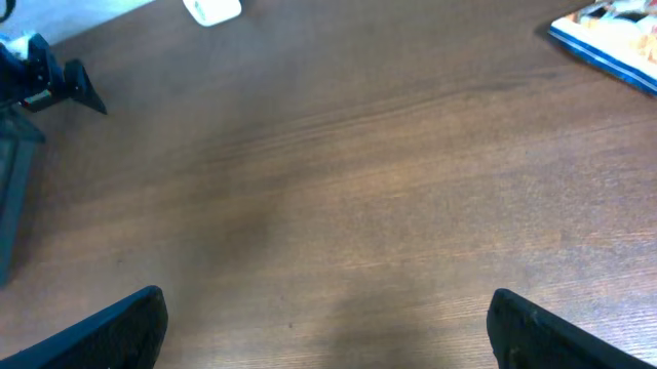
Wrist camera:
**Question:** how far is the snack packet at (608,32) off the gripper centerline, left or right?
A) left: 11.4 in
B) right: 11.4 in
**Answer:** B)

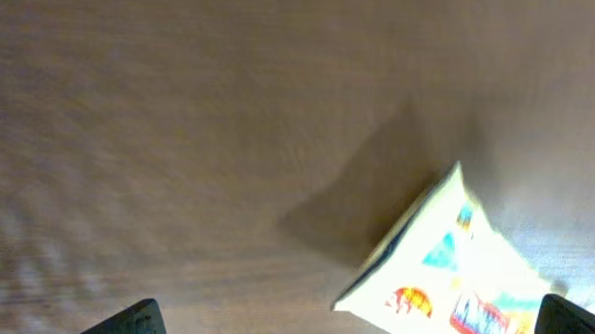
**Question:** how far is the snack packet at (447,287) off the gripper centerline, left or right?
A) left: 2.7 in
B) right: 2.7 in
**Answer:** B)

